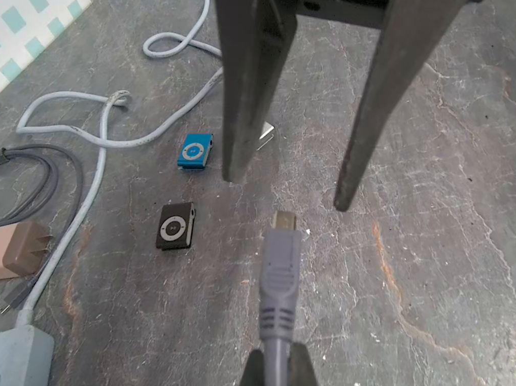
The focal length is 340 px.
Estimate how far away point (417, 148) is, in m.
0.329
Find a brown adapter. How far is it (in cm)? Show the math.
Location: (11, 249)
Edges: (6, 225), (14, 277)
Size in the image = √((14 - 6)² + (277 - 225)²) = 53 px
Actual size ≈ 4.5 cm
Distance from the camera = focal length · actual size / size in the image = 340 · 4.5 / 53 = 28.9 cm
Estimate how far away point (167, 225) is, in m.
0.303
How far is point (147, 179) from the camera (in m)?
0.356
